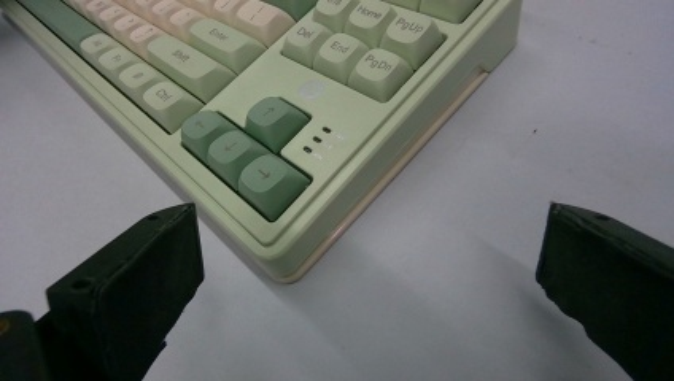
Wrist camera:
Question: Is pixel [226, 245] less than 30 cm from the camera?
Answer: yes

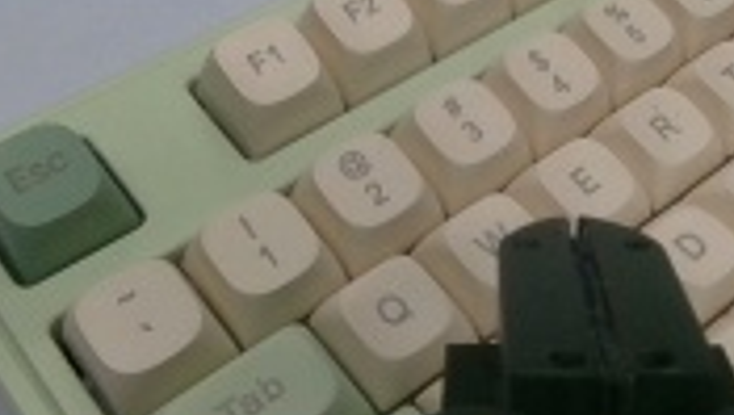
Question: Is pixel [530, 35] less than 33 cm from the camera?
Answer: yes

